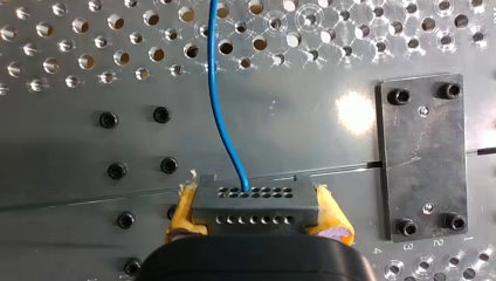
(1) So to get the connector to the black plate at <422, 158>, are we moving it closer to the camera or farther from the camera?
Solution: farther
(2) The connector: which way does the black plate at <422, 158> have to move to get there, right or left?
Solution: left
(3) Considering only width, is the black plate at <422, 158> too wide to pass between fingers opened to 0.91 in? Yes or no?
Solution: Yes
